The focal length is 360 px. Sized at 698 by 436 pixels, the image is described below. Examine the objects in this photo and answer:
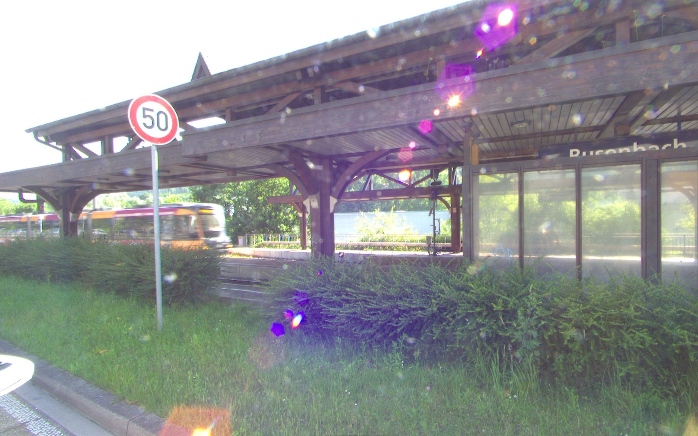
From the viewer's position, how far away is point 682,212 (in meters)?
3.62

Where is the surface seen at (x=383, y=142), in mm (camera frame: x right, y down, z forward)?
(557, -1285, 5816)

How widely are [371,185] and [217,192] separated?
2074cm

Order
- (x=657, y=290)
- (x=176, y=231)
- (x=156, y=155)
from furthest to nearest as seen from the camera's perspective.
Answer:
(x=176, y=231)
(x=156, y=155)
(x=657, y=290)

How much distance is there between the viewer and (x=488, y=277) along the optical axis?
4.01m

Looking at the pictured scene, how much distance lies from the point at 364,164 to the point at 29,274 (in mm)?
8789

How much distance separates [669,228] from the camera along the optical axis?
12.0 feet

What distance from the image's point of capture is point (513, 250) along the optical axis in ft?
65.7

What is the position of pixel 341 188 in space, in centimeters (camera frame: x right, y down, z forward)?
(-16, -70, 704)

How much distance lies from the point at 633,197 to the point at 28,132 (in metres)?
15.1

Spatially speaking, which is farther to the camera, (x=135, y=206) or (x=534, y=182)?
(x=135, y=206)

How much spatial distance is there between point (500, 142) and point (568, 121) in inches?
52.2

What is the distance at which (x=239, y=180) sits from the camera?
10.1 metres

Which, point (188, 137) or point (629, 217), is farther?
point (188, 137)

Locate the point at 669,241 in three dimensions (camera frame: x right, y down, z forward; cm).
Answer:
(330, 16, 368)

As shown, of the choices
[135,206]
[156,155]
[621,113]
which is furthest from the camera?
[135,206]

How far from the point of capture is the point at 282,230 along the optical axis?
2963cm

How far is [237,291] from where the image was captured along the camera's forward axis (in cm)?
988

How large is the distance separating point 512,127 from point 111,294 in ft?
23.4

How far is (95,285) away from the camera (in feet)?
24.7

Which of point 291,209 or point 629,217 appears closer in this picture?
point 629,217

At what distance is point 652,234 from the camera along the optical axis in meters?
3.71

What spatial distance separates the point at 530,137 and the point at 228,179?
789 centimetres
